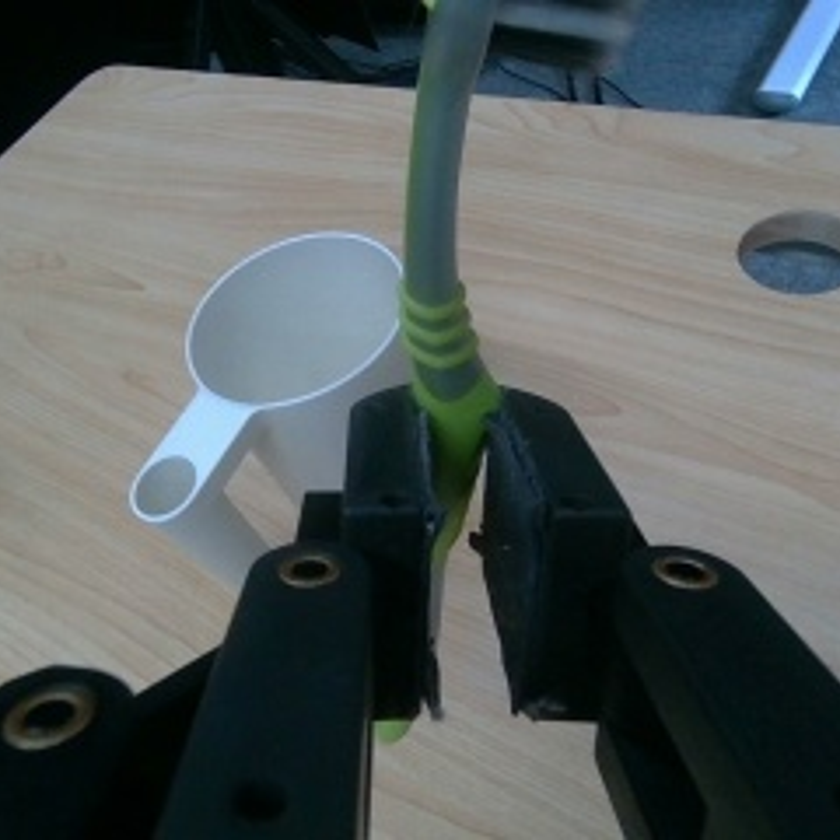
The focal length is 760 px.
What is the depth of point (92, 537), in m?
0.343
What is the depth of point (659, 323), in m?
0.322
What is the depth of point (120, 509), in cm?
34.8
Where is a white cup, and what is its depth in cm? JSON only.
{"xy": [292, 330], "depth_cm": 28.7}
